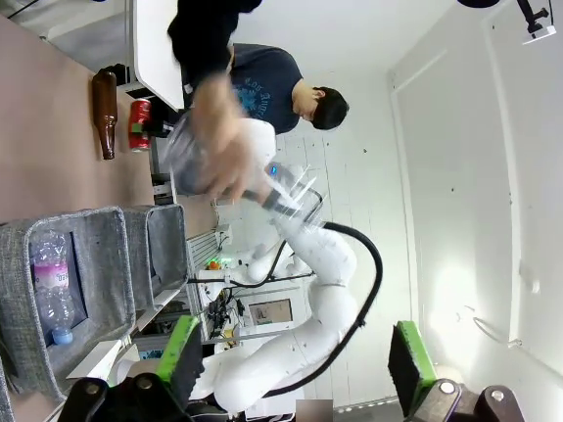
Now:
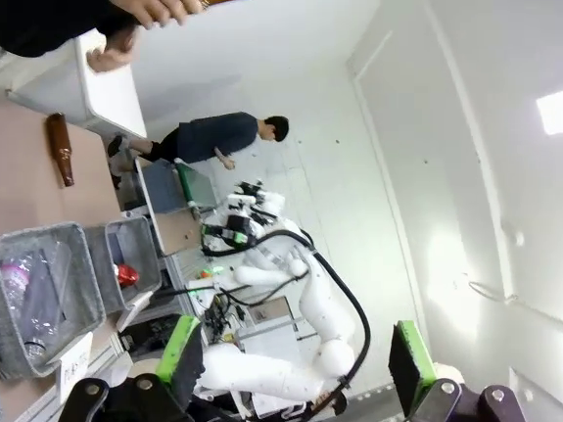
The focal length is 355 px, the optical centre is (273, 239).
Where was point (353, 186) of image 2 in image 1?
[373, 199]
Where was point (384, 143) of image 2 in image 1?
[412, 162]
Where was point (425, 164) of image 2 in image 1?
[452, 193]
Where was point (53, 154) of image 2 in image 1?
[95, 119]
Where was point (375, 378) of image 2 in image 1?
[357, 394]
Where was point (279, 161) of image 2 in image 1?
[303, 159]
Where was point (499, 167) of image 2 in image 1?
[530, 213]
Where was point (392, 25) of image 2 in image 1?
[446, 48]
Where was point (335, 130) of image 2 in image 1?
[365, 140]
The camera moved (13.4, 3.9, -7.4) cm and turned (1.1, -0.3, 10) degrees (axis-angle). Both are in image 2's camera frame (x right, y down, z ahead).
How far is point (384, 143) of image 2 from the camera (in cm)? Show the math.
In image 1: (412, 162)
Lens distortion: too large to triangulate
Depth by eye ≈ 339.6 cm
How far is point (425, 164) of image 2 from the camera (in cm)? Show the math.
In image 1: (452, 193)
Lens distortion: too large to triangulate
Depth by eye ≈ 268.0 cm
